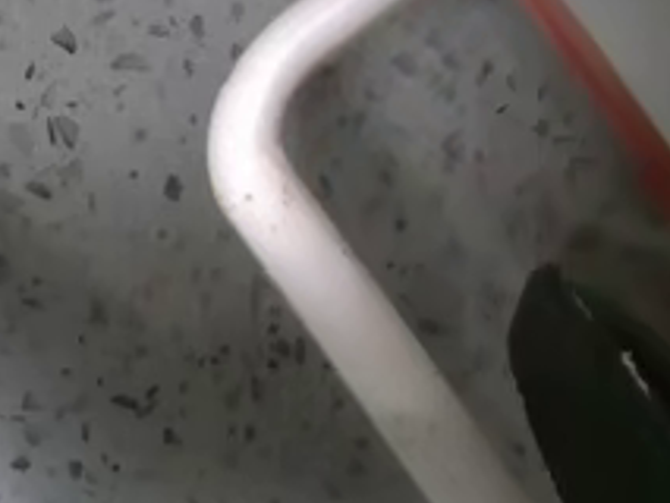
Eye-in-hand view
Between the spot at (155, 341) and the spot at (246, 143), the one that lies farther from the camera is the spot at (155, 341).
The handle at (357, 350) appears at a camera distance of 12.1 centimetres.
The distance separating the spot at (246, 143) and the handle at (357, 350) is roughly 2.7 centimetres.
The Euclidean distance from the spot at (605, 315) to the spot at (155, 341) measures 6.9 centimetres.
Measured point to point, the spot at (149, 42) and the spot at (479, 174) are 5.5 centimetres apart.
Relative to the camera, the spot at (495, 64) sits at a depth of 16.8 centimetres.
Measured in 3D, the distance from the spot at (401, 246) to the spot at (495, 64) is 3.0 centimetres.
The distance from the camera to the spot at (479, 174) comes out to 16.8 centimetres.
